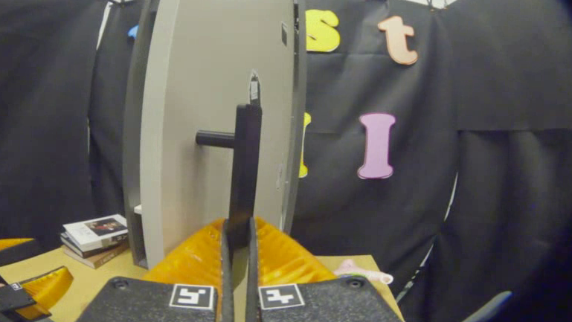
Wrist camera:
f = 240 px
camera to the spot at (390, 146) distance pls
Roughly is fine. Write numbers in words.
seventy-two centimetres
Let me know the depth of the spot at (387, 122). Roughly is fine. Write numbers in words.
seventy-one centimetres
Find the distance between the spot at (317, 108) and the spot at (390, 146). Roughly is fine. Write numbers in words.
twenty-eight centimetres
